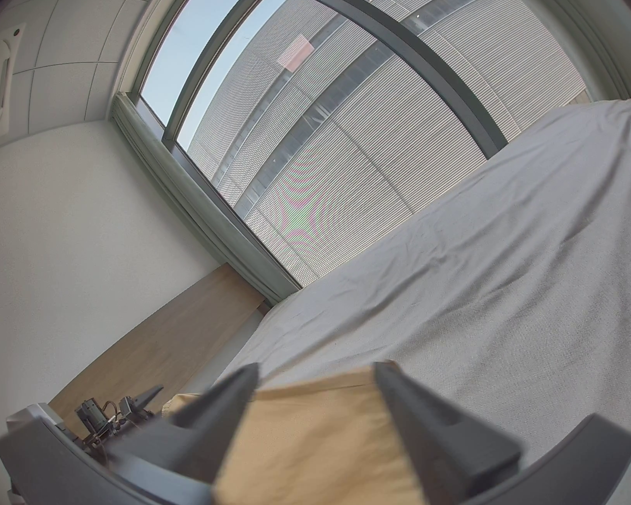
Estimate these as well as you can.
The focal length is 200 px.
I wonder if the surface at column 293, row 263 is further away from the camera than the surface at column 340, row 319. Return a boolean. Answer: true
Can you tell how far the surface at column 146, row 377 is from the camera? Answer: Maybe 66.1 centimeters.
Is the surface at column 173, row 112 less than 200 centimeters away from where the picture was taken? Return a boolean. Answer: true
